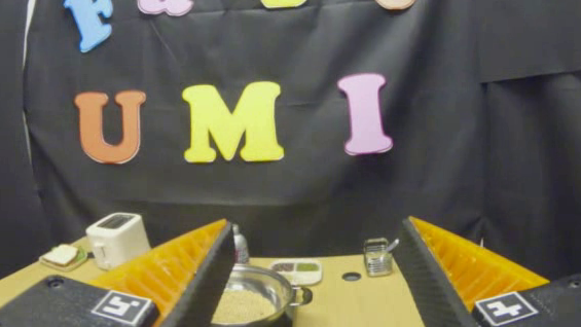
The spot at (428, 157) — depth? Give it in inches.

47 inches

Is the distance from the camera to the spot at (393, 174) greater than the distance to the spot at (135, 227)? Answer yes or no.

yes

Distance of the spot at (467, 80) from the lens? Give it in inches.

44 inches

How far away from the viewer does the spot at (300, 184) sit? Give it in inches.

48 inches

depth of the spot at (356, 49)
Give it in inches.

44 inches

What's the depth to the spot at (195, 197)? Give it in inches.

47 inches

